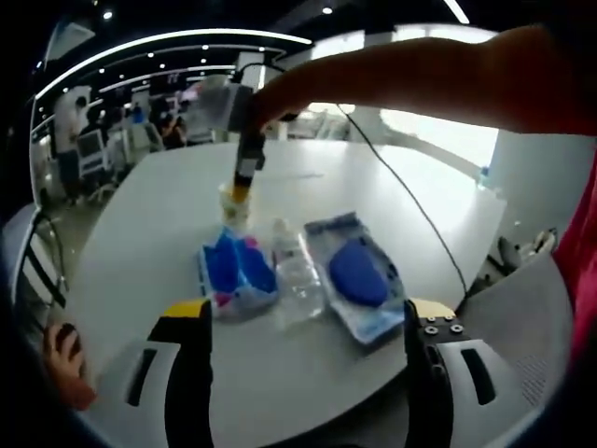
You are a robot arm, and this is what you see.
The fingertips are 4.8 inches off the tabletop.
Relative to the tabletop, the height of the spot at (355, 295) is 0.8 inches.
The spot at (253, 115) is 8.5 inches above the tabletop.
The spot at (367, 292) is 0.8 inches above the tabletop.
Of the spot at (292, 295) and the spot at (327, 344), the spot at (327, 344) is lower.
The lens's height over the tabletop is 9.2 inches.
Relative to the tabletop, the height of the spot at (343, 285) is 0.9 inches.
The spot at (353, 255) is 1.2 inches above the tabletop.
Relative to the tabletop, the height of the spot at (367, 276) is 1.0 inches.
